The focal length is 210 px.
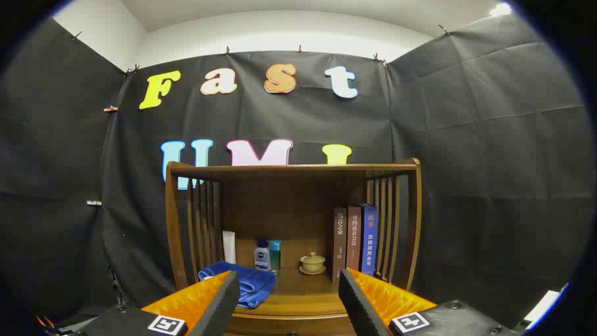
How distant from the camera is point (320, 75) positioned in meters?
1.272

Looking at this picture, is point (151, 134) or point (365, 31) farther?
point (365, 31)

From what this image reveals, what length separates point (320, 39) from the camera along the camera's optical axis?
56.18 inches

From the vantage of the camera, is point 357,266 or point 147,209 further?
point 147,209

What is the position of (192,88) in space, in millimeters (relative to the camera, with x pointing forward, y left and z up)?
(1158, 657, 595)

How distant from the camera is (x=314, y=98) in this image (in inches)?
47.91

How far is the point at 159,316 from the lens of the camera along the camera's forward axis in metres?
0.054

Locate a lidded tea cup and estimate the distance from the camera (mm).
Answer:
(313, 262), 617 mm

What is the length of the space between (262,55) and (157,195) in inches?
48.37

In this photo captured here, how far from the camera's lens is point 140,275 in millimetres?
897

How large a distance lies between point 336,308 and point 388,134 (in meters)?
1.114

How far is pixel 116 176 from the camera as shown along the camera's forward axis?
963 millimetres

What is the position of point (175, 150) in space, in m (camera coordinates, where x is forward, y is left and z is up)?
(1.059, 0.682, 0.125)

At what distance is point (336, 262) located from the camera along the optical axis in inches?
21.97

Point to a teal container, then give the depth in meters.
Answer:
(275, 254), 0.636 meters

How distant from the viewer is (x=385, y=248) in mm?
539

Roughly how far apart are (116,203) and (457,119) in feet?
6.428

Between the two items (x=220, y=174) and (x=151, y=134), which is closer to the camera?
(x=220, y=174)

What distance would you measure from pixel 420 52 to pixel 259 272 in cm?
166.3
